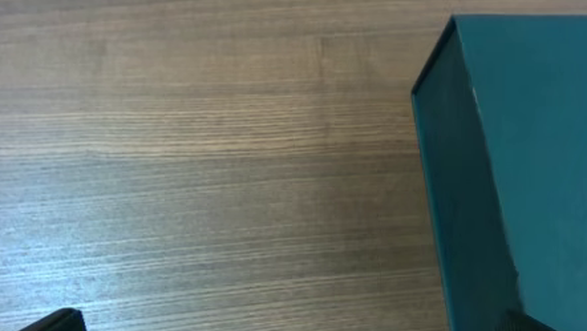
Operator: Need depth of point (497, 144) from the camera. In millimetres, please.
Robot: Around 213 mm.
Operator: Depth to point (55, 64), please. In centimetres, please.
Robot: Around 31.4 cm.
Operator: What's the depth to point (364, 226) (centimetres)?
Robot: Around 27.7 cm.
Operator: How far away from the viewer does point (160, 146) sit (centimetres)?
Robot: Around 29.2 cm.
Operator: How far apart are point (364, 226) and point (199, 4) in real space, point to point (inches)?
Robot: Around 8.5 in.
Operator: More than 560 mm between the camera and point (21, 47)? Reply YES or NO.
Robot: NO.
